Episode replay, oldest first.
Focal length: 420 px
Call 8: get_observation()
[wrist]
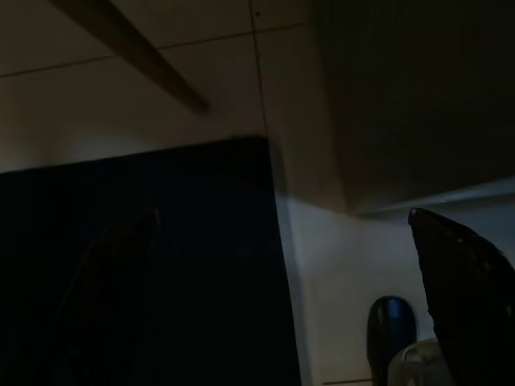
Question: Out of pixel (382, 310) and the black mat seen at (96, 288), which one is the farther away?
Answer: pixel (382, 310)

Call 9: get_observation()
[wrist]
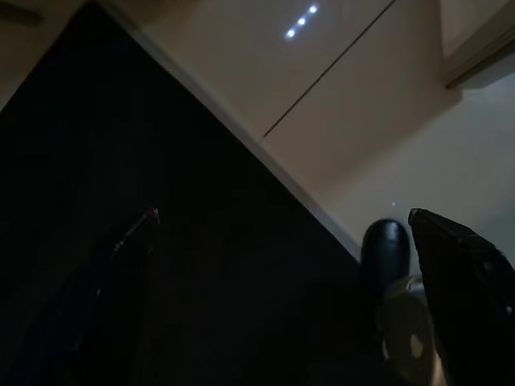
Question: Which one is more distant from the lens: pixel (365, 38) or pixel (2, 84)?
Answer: pixel (2, 84)

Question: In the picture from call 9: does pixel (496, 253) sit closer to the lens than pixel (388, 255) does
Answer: yes

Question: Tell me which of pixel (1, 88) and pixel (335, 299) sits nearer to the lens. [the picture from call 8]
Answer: pixel (335, 299)

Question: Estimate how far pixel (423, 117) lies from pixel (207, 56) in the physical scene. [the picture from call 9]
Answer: 0.346 metres

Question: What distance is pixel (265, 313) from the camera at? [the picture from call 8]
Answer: 0.654 metres

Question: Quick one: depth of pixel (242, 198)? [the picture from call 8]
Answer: 0.667 metres

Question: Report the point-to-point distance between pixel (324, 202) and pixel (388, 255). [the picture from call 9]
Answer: 0.123 metres

